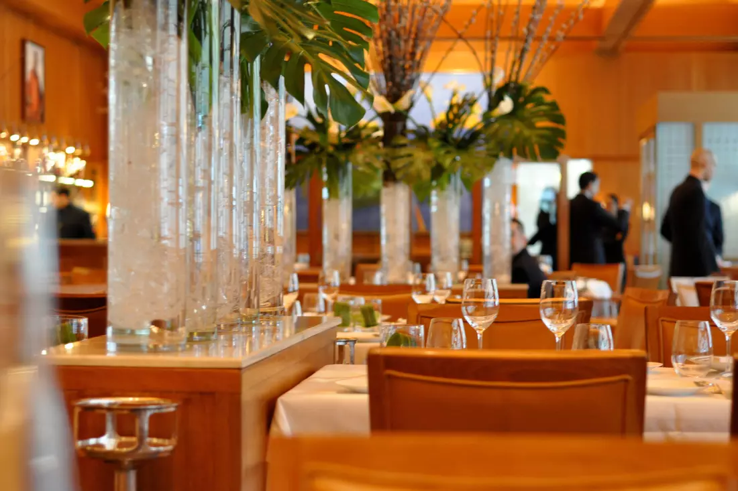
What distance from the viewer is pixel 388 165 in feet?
17.8

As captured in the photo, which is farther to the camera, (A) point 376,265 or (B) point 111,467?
(A) point 376,265

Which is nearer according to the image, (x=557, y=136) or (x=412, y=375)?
(x=412, y=375)

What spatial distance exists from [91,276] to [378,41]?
7.59ft

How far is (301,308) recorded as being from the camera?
4.03m

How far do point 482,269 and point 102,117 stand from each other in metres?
10.5

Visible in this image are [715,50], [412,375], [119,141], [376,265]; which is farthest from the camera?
[715,50]

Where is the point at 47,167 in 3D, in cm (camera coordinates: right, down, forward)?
(-305, -74, 899)

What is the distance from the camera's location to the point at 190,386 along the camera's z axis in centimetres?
154

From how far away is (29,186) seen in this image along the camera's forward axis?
78cm

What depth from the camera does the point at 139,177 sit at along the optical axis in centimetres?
166

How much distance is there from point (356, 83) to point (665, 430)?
3.18 ft

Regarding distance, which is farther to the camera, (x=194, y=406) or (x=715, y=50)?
(x=715, y=50)

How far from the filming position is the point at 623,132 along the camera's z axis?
47.3 feet

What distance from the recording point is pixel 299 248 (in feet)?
34.6

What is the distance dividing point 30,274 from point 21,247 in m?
0.02

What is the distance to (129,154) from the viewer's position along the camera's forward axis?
1660mm

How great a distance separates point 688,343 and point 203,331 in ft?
3.41

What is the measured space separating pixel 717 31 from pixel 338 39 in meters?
13.2

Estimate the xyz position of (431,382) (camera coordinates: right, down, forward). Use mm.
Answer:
(90, 196, 1362)

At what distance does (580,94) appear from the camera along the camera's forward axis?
14.4 metres

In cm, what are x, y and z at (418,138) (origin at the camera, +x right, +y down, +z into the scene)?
(28, -61, 540)

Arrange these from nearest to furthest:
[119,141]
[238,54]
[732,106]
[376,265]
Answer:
[119,141], [238,54], [376,265], [732,106]
